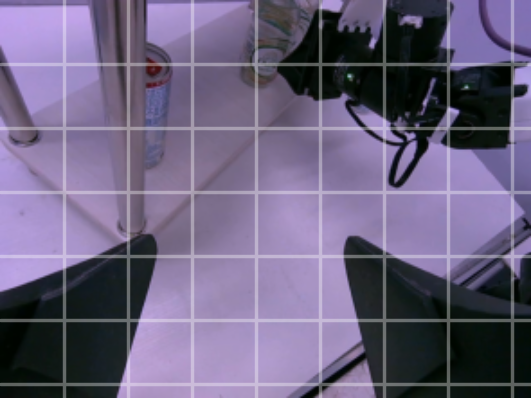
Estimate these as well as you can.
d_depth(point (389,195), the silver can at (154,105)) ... 26.7cm
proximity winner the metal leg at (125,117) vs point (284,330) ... the metal leg at (125,117)
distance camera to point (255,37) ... 42.7cm
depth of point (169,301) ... 37.4cm
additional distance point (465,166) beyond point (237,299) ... 27.3cm
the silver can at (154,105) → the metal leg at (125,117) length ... 12.9cm
